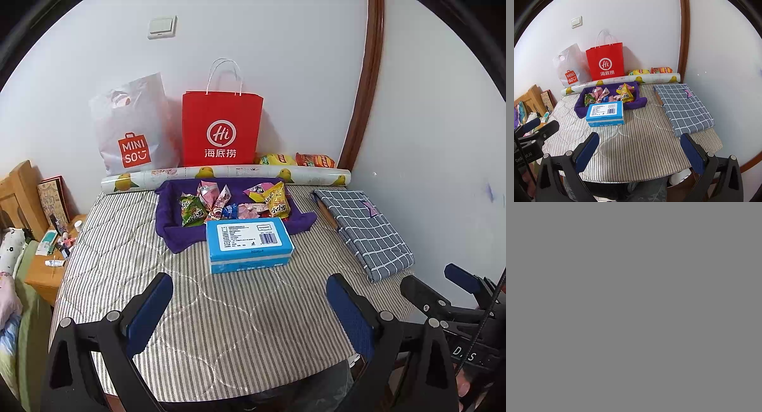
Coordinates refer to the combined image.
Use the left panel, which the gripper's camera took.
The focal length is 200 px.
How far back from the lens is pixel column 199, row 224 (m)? ~0.437 metres
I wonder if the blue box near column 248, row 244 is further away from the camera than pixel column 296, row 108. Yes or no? no
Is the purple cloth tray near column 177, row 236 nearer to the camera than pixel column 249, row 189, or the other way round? the purple cloth tray near column 177, row 236
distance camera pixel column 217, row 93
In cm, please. ~46.5 centimetres
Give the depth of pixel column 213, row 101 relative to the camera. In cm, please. ~44.9 centimetres
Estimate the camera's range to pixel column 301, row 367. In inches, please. ~9.2 inches
